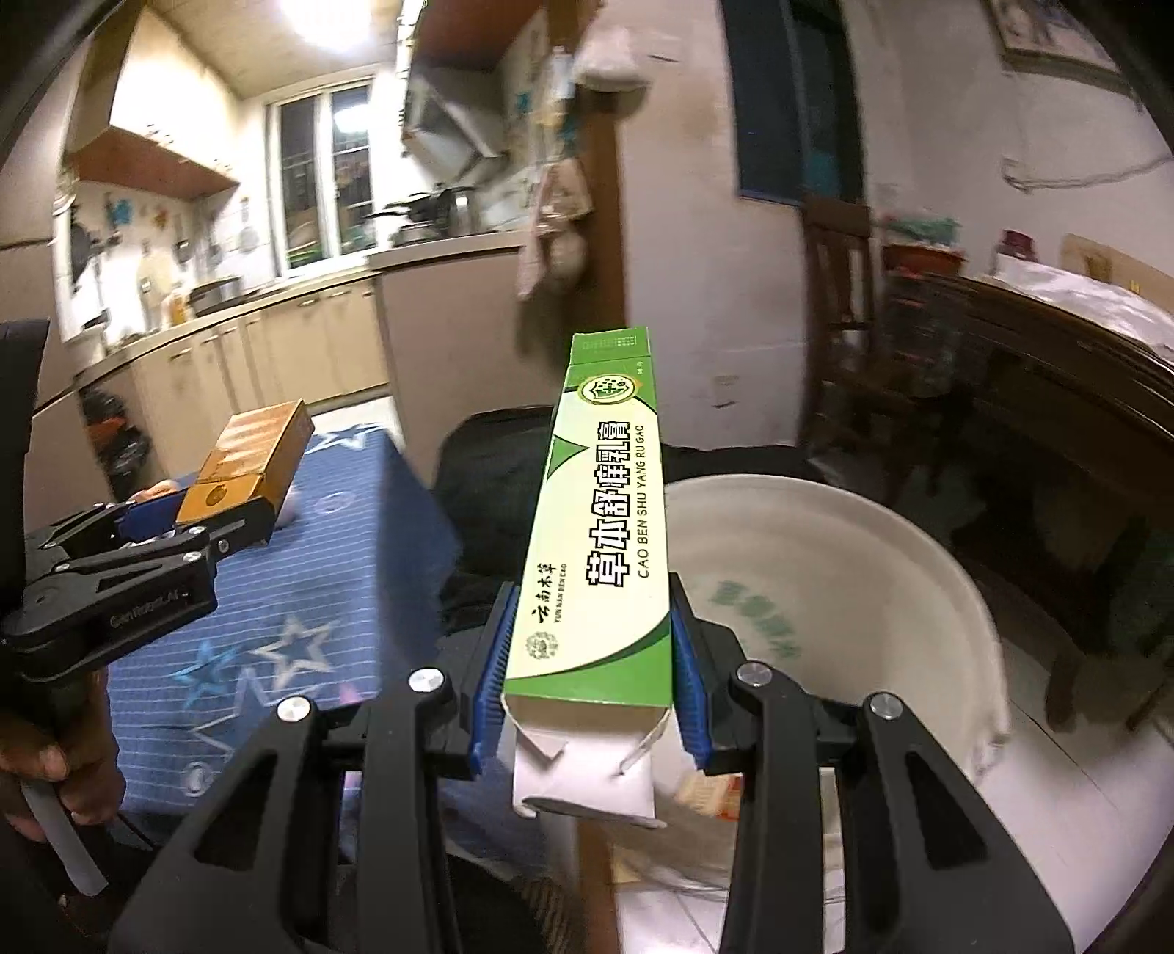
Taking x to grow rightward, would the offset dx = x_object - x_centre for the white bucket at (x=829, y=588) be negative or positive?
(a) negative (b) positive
b
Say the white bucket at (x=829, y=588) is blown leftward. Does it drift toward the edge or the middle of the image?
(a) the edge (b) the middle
b
